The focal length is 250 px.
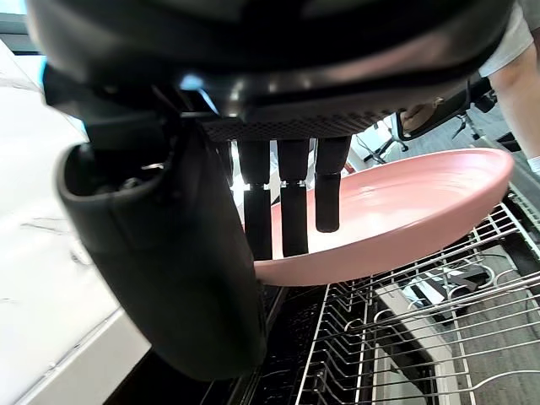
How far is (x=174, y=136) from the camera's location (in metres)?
0.053

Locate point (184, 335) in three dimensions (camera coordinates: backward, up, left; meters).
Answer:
(-0.066, -0.033, 0.023)

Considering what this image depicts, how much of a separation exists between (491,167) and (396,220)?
0.064m

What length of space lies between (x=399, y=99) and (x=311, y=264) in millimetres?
70

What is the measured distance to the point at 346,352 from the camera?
467 millimetres

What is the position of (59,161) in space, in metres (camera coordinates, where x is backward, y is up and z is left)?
(-0.052, 0.009, 0.044)

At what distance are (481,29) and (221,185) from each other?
58 mm

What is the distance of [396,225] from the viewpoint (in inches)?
7.33

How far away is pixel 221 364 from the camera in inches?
2.94

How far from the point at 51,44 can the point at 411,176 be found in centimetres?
21.9

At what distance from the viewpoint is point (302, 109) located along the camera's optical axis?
56 mm

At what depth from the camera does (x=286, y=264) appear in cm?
11.0

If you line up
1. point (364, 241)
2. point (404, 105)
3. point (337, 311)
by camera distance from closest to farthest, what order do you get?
point (404, 105)
point (364, 241)
point (337, 311)

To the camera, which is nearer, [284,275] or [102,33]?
[102,33]

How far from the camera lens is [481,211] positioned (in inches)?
3.87

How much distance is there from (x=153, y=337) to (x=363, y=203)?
0.639 ft

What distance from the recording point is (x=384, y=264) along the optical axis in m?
0.102

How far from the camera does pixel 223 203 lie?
61 mm

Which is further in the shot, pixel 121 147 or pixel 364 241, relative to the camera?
pixel 364 241

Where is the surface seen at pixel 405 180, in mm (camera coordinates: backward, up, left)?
(-205, 22, -106)

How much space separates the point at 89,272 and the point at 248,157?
2.672 feet

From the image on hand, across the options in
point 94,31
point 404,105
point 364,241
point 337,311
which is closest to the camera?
point 94,31

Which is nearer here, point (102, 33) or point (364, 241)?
point (102, 33)
